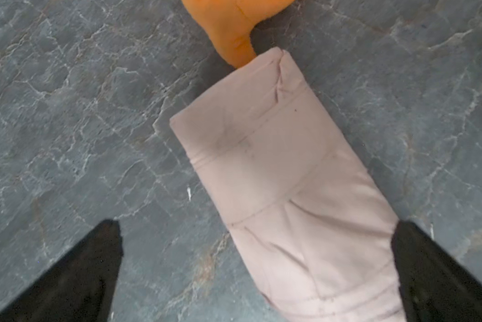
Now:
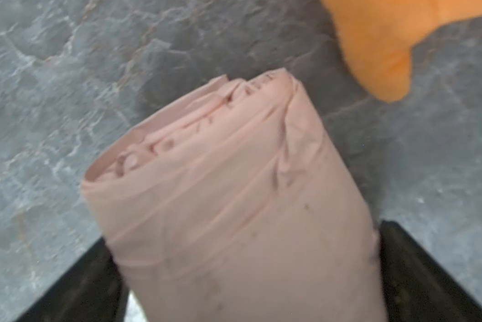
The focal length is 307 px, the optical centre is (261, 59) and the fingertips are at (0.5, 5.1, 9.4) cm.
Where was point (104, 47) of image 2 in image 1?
[88, 77]
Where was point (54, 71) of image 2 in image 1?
[58, 98]
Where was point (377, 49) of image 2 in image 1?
[225, 39]
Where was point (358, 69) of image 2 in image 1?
[222, 54]
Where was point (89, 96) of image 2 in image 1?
[80, 109]
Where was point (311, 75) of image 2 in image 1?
[209, 70]
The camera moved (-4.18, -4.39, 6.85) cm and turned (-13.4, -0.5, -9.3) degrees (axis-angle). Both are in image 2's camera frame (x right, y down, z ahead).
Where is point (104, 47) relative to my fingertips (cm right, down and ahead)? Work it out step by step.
Match in image 1: (88, 77)
Lens distortion: small
Corrected for the turn = (88, 77) rotated by (13.4, 0.5, 9.3) degrees = (93, -24)
Parallax in y = -24 - 47 = -71 px
Pixels from centre = -24 - 59 = -83 px
Depth = (focal length × move down - pixels from centre × move ahead) / parallax = (307 × (-4.39) - (-83) × 6.85) / (-71) = (-1347.73 - (-568.55)) / (-71) = -779.18 / (-71) = 11.0 cm
Right of the camera = (x - centre x) × depth / focal length = (104 - 261) × 11.0 / 307 = -5.6 cm
Down from the camera = (y - centre y) × depth / focal length = (47 - 59) × 11.0 / 307 = -0.4 cm
From the fingertips = (right, down, depth) - fingertips = (-5.6, -0.4, 11.0) - (0.5, 5.1, 9.4) = (-6.1, -5.5, 1.6) cm
Between the fingers? no
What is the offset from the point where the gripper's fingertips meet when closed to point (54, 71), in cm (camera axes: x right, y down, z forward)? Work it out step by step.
Match in image 1: (58, 98)
Lens distortion: small
Corrected for the turn = (58, 98) rotated by (13.4, 0.5, 9.3) degrees = (62, -7)
Parallax in y = -7 - 71 = -78 px
Pixels from centre = -7 - 59 = -66 px
Depth = (focal length × move down - pixels from centre × move ahead) / parallax = (307 × (-4.39) - (-66) × 6.85) / (-78) = (-1347.73 - (-452.1)) / (-78) = -895.63 / (-78) = 11.5 cm
Right of the camera = (x - centre x) × depth / focal length = (54 - 261) × 11.5 / 307 = -7.8 cm
Down from the camera = (y - centre y) × depth / focal length = (71 - 59) × 11.5 / 307 = 0.4 cm
From the fingertips = (right, down, depth) - fingertips = (-7.8, 0.4, 11.5) - (0.5, 5.1, 9.4) = (-8.3, -4.7, 2.1) cm
Between the fingers? no
